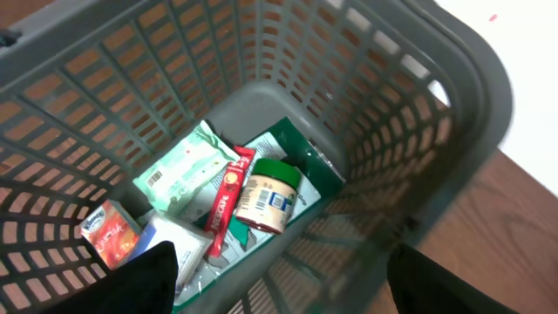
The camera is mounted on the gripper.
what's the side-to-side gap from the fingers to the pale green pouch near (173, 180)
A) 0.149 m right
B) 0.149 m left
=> B)
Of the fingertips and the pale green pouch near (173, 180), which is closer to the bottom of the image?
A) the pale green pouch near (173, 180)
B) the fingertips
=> B)
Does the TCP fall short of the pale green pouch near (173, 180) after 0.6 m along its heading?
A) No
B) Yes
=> A)
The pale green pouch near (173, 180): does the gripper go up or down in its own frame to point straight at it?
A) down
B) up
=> A)
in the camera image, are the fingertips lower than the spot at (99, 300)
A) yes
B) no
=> B)
